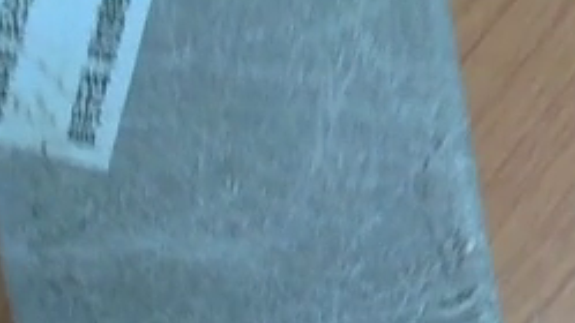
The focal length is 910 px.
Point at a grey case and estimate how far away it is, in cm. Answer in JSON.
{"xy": [257, 317], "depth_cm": 12.1}
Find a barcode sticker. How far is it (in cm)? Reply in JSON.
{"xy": [61, 10], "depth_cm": 11.4}
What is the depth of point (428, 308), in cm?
12.4
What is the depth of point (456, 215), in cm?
12.4
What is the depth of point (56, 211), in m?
0.116
